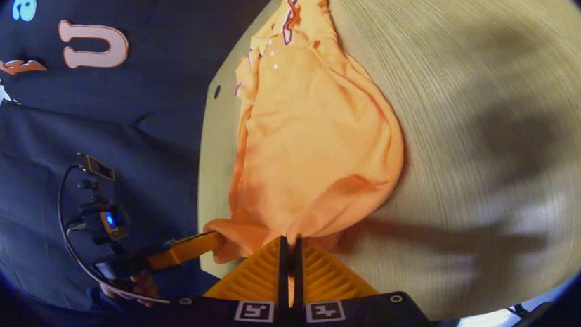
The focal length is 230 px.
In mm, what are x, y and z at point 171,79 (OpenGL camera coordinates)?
(-459, 358, -721)

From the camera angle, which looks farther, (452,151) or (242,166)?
(242,166)

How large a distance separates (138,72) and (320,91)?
78.4 centimetres

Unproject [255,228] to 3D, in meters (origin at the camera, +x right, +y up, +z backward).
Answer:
(-0.043, -0.094, -0.271)

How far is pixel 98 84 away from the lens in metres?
0.598

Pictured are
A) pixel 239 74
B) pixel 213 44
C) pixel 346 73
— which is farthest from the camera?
pixel 213 44

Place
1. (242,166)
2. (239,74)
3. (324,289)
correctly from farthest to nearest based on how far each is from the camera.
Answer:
(239,74), (242,166), (324,289)

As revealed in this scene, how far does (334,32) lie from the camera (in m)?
0.231

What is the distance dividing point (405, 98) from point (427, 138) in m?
0.044

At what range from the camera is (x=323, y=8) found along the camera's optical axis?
0.837ft

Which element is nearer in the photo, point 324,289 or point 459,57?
point 324,289

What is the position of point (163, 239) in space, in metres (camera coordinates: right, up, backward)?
(-0.722, -0.510, -1.085)

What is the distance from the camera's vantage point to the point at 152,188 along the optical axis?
3.267 ft

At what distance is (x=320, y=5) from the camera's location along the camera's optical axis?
0.257 metres

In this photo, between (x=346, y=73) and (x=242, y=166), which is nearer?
(x=346, y=73)

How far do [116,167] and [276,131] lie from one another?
0.952m

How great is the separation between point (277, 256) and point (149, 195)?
1.160 meters

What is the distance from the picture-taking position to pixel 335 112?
211 millimetres

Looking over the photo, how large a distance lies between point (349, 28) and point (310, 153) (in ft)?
0.594

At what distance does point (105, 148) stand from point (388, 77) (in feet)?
3.546

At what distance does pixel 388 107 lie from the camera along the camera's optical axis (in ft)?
0.549

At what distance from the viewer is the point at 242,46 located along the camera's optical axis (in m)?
0.584

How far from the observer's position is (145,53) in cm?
56.7
